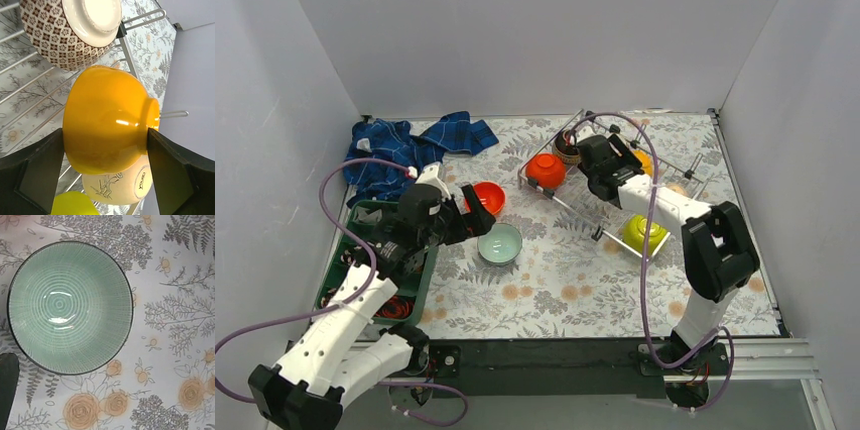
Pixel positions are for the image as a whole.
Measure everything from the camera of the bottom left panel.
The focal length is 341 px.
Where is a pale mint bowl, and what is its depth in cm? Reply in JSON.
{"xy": [69, 307], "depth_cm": 32.8}
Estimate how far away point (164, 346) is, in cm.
40.1
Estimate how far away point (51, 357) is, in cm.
29.5
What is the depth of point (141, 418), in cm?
38.8
